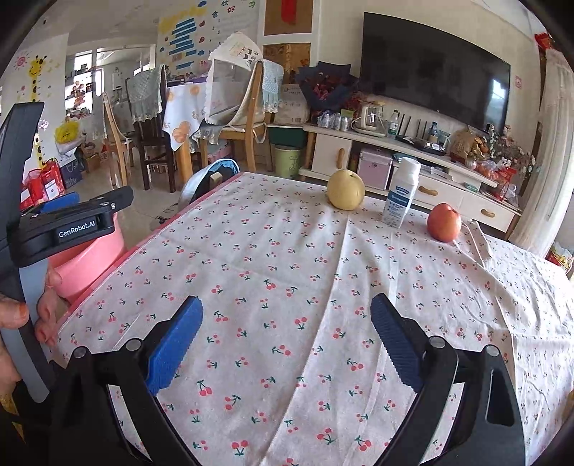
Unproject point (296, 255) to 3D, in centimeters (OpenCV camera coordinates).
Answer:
(1.2, 2.7, 32.3)

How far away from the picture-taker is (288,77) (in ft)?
4.730

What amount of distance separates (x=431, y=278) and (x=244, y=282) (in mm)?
281

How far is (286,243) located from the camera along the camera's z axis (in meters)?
0.345

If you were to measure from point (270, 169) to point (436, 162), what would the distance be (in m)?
1.281

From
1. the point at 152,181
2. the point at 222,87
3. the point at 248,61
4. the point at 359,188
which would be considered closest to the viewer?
the point at 359,188

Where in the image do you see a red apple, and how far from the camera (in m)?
[444,222], 0.351 m

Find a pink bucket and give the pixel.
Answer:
(86, 261)

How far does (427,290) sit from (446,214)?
0.586 ft

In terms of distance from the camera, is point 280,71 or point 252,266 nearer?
point 252,266

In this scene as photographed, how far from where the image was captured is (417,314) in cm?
23.9

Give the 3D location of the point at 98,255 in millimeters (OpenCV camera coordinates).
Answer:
(-292, 28, 246)

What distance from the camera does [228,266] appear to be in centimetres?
29.5

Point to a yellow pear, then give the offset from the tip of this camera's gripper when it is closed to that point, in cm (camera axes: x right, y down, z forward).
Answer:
[345, 189], offset (10.8, -12.8, 27.6)

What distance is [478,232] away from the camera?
1.299ft

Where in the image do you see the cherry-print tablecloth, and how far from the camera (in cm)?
[305, 272], 29.6 cm

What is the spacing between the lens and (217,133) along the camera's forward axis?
1327mm

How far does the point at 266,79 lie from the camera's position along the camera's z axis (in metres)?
1.110

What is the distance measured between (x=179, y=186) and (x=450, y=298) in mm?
1702

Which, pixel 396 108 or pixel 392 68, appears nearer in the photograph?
pixel 392 68

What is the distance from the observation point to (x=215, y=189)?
0.489 m
